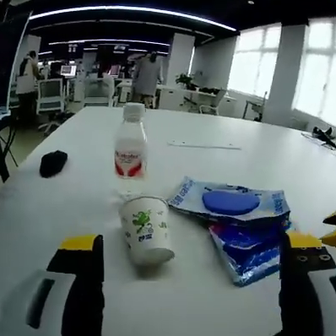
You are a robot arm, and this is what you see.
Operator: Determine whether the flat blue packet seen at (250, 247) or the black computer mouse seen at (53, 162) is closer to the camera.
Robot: The flat blue packet.
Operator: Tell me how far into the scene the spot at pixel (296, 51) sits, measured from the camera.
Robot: 194 centimetres.
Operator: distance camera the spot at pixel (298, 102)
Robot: 222 centimetres.
